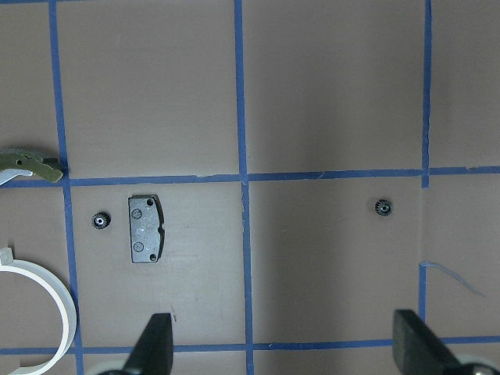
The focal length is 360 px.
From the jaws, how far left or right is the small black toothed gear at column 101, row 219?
Roughly 19.3 cm left for the small black toothed gear at column 101, row 219.

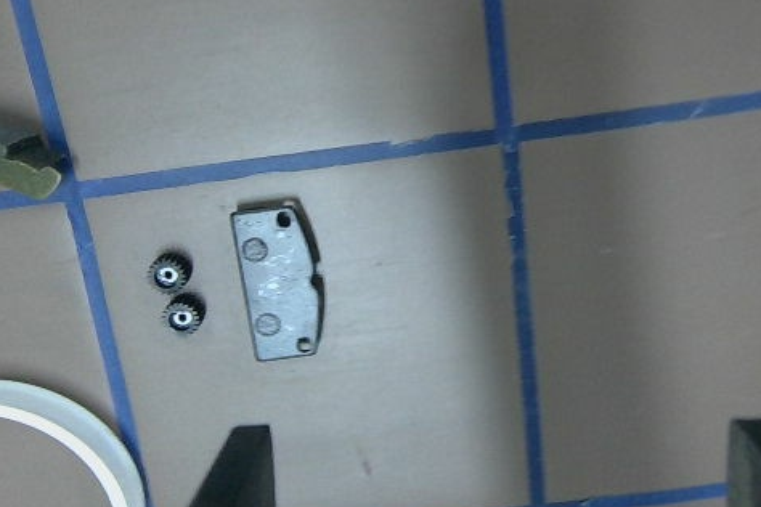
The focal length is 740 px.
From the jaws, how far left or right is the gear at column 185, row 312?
Roughly 17.6 cm left for the gear at column 185, row 312.

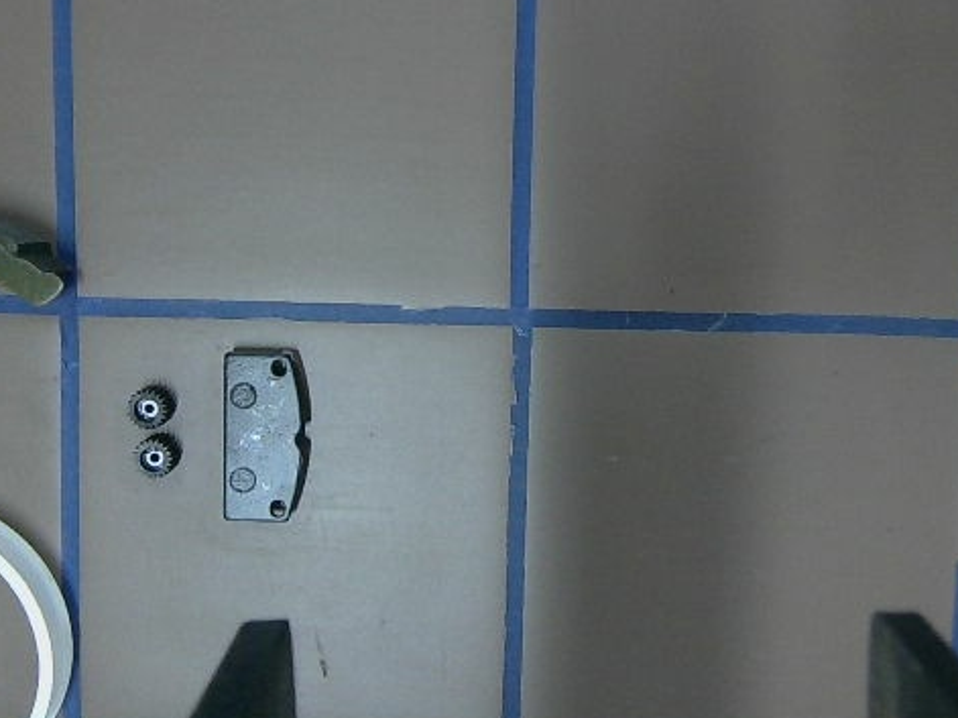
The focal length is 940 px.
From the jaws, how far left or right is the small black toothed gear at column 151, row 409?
Roughly 19.7 cm left for the small black toothed gear at column 151, row 409.

